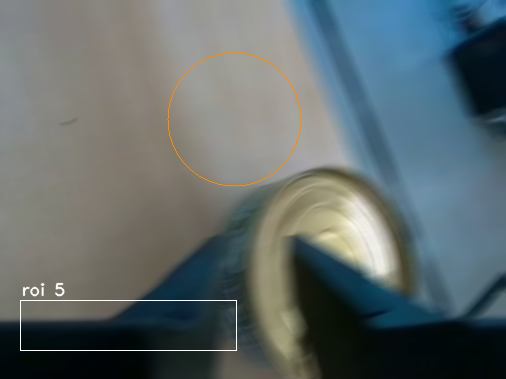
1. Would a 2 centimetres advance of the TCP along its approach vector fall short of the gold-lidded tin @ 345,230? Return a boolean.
True
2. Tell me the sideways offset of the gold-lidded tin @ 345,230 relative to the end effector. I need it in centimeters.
Right by 3.7 centimetres.
